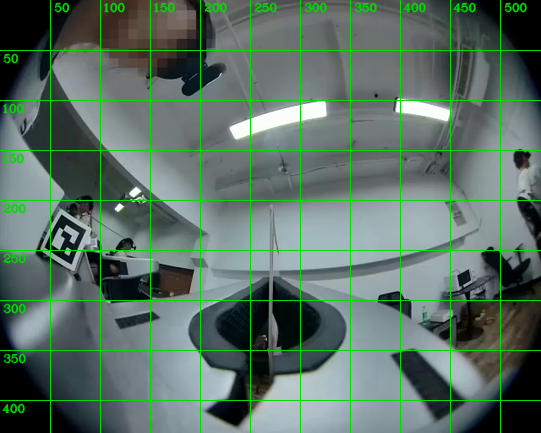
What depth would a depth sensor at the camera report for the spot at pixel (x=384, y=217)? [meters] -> 1.73m
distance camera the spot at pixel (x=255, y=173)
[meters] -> 2.59m
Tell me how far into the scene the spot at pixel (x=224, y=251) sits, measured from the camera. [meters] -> 2.37m
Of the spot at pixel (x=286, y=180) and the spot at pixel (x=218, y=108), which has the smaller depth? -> the spot at pixel (x=218, y=108)
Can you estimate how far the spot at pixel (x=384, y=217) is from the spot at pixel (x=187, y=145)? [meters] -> 3.87m
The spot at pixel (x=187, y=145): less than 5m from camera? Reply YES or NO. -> YES
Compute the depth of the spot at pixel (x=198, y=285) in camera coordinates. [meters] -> 2.09m
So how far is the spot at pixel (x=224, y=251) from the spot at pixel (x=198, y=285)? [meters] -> 0.86m
